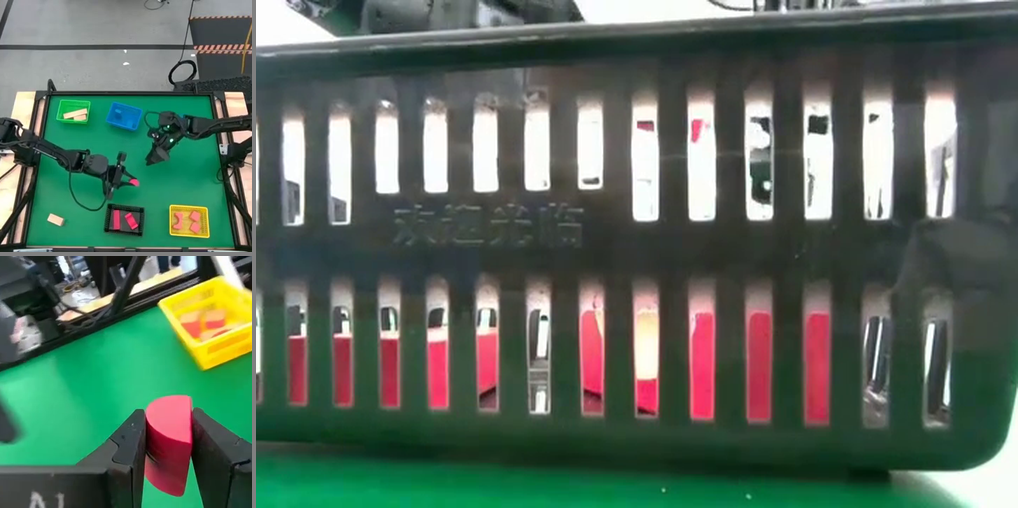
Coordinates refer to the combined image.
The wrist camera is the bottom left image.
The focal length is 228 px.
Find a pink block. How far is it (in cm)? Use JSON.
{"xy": [168, 439], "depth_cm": 8.4}
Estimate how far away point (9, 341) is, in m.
0.112
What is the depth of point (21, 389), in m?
0.404
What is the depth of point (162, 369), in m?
0.341
